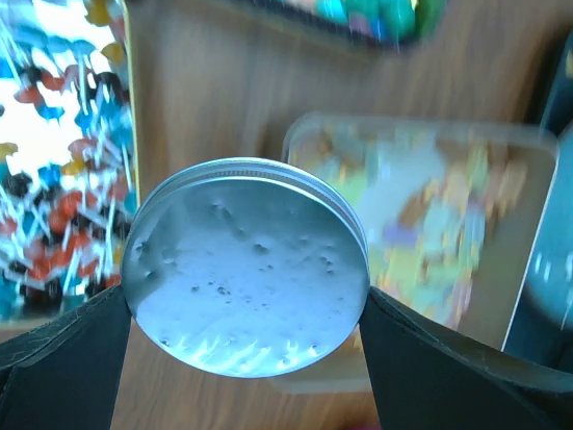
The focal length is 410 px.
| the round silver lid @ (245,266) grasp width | 8 cm |
